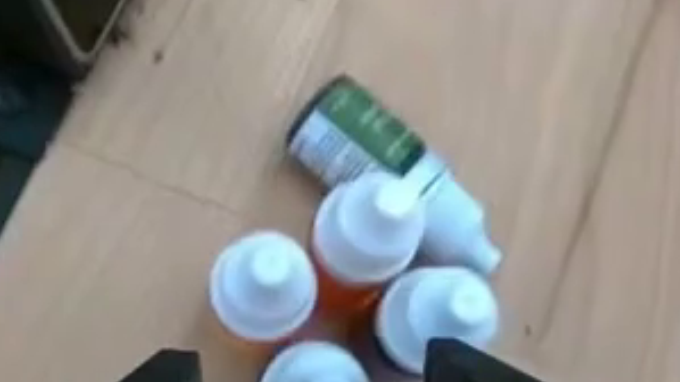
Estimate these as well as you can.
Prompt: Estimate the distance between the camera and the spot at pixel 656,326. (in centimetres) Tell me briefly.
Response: About 16.1 cm.

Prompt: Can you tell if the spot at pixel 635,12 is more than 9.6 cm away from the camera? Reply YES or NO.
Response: YES

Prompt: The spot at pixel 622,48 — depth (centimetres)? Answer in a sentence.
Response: That's 17.9 cm.

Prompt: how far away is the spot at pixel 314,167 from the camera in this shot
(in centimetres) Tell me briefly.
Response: About 14.9 cm.

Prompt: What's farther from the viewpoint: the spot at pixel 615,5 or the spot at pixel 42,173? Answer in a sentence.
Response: That would be the spot at pixel 615,5.

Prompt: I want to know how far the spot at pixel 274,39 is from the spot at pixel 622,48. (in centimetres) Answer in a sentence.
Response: The distance is about 7.9 cm.

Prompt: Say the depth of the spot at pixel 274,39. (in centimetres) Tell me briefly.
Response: Looks like 16.7 cm.

